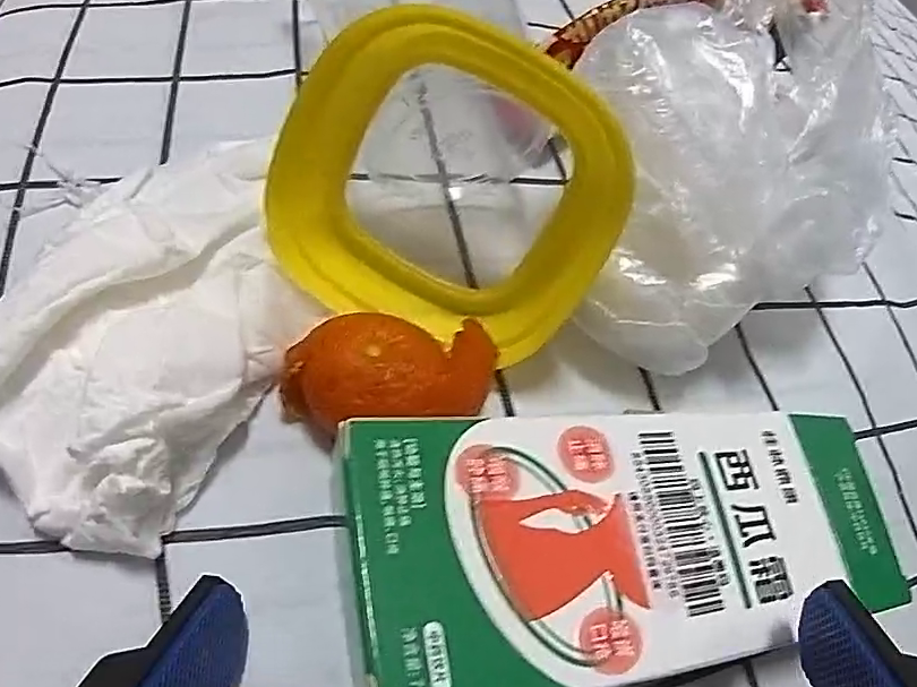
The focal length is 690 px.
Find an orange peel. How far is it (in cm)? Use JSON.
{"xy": [387, 375], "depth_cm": 12.6}
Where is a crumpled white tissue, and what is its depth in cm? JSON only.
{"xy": [114, 357], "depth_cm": 11.0}
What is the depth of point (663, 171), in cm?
14.2
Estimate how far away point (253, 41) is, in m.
0.192
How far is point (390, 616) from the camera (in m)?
0.099
